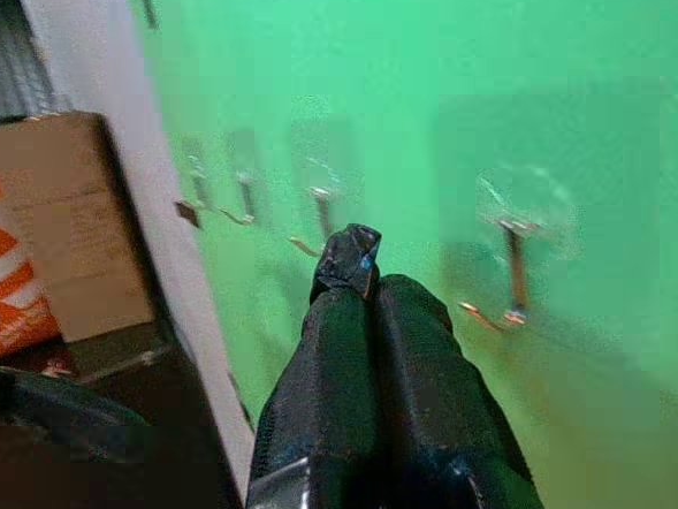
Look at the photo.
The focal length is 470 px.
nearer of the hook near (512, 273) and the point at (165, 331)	the hook near (512, 273)
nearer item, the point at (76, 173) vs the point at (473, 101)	the point at (473, 101)
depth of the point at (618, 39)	7.9 centimetres
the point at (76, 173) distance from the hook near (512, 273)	86.1 centimetres
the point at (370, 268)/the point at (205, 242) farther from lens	the point at (205, 242)
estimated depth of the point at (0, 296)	80.3 centimetres
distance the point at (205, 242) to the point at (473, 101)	34.7 centimetres
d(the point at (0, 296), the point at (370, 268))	93.3 centimetres
